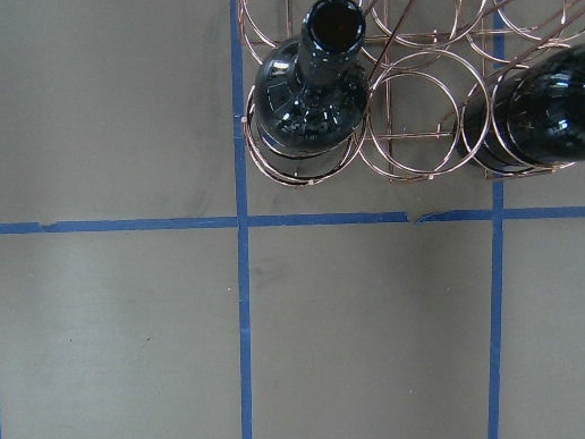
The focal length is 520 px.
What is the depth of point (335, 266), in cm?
49.2
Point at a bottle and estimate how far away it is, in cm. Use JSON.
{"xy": [312, 90], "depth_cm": 28.7}
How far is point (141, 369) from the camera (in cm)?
50.4
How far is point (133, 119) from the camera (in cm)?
48.1
